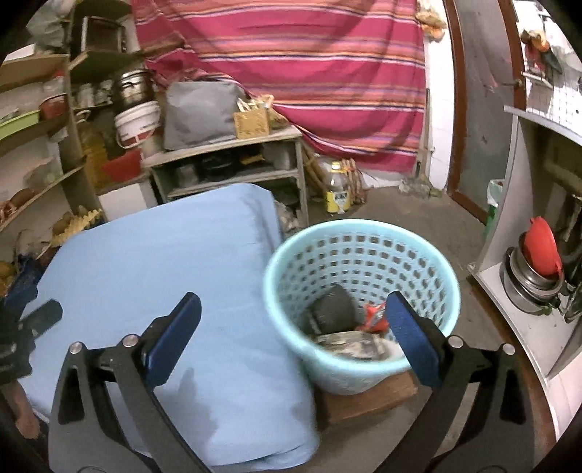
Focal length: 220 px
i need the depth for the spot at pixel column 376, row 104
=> 47.5 inches
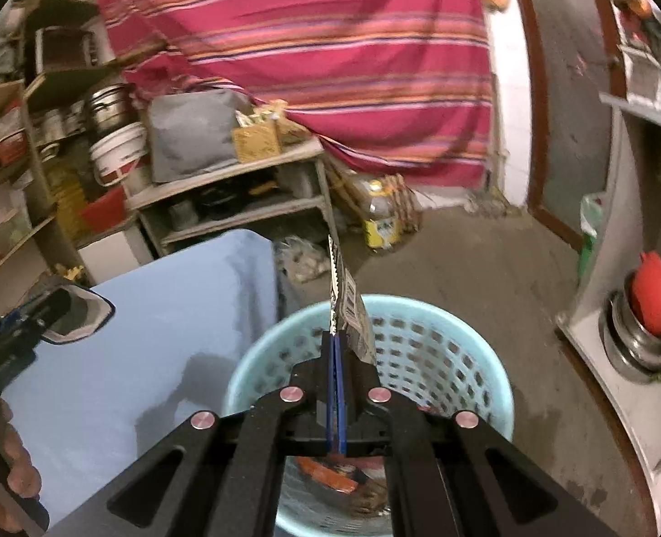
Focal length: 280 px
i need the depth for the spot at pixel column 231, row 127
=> 34.2 inches
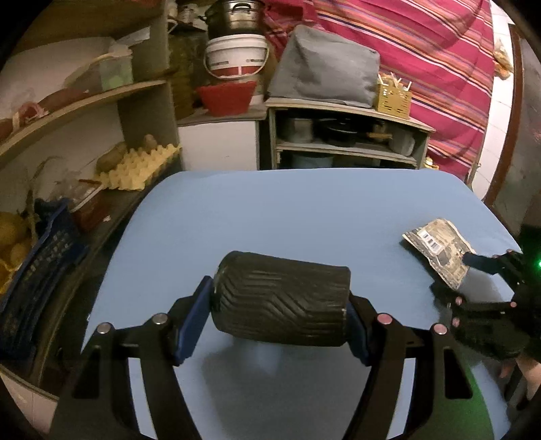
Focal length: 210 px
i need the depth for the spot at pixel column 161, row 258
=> 8.5 inches
